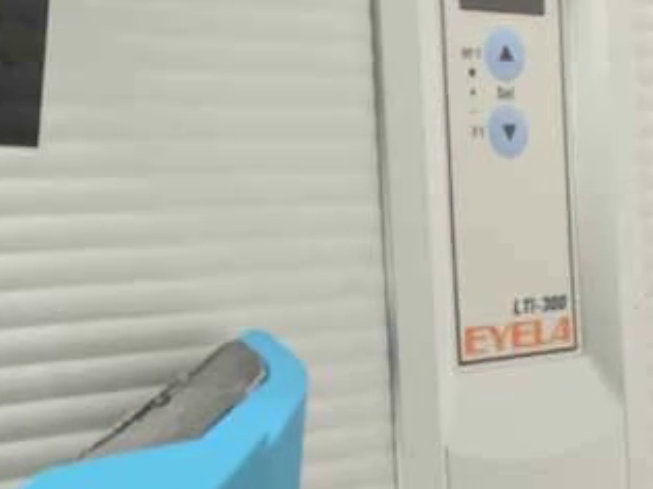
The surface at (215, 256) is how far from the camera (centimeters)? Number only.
16.3
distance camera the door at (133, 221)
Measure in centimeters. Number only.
15.5
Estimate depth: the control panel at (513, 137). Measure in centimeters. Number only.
20.6
